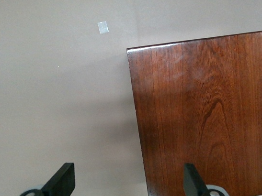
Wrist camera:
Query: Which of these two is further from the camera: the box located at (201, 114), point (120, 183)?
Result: point (120, 183)
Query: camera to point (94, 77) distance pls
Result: 538 millimetres
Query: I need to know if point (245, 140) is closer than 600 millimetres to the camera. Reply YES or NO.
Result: YES
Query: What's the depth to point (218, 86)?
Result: 333 millimetres
